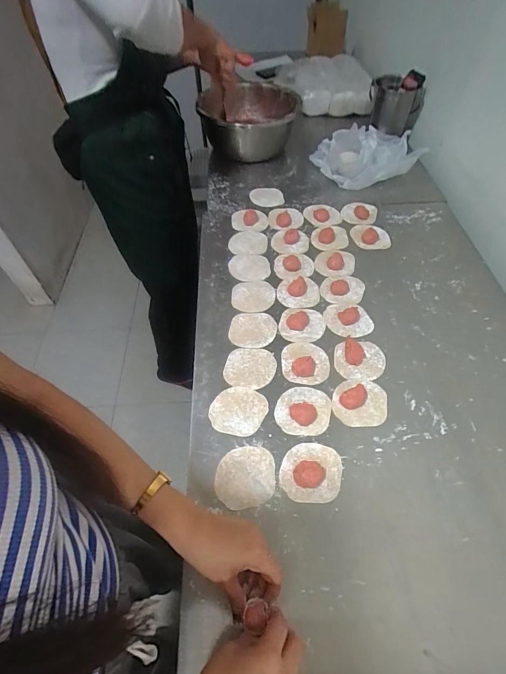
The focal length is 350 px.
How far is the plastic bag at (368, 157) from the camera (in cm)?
92.3
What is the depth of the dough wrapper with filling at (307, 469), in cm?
48.6
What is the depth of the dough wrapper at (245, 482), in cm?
49.0
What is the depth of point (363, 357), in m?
0.59
